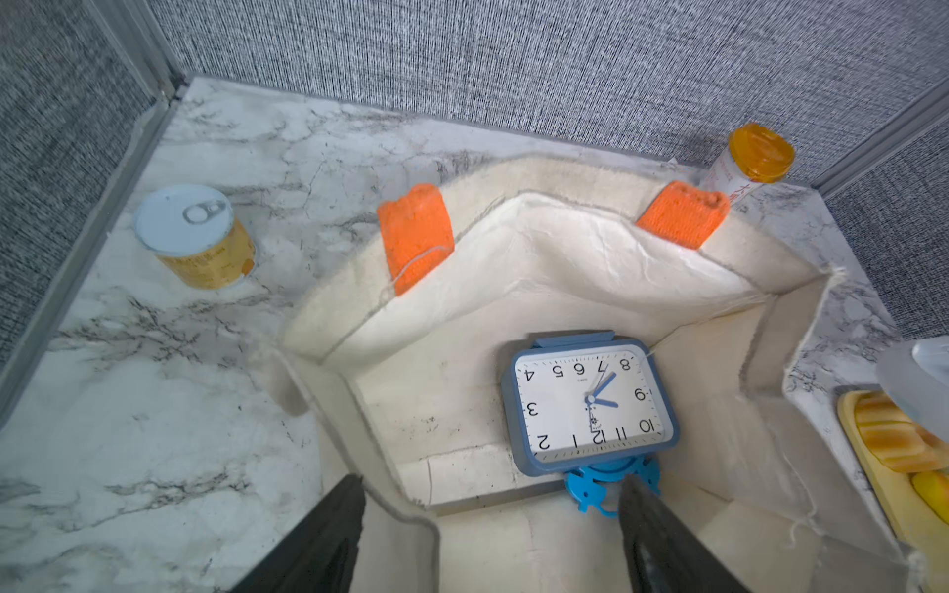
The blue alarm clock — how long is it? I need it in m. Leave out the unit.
0.15
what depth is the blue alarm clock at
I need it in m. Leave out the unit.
0.29
